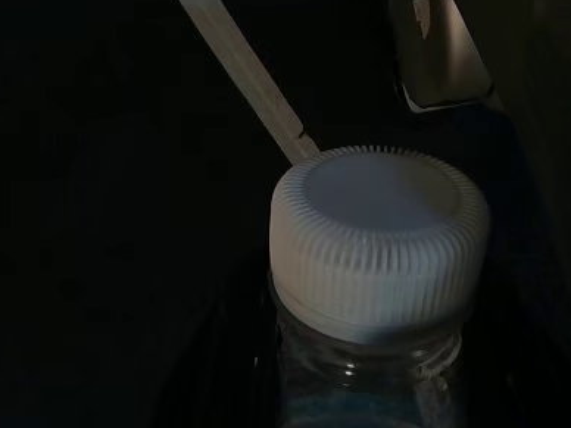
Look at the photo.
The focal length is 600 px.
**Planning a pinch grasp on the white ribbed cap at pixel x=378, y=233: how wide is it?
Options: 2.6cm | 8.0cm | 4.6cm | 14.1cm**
2.6cm

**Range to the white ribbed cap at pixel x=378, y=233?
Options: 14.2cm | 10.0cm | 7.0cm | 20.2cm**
7.0cm

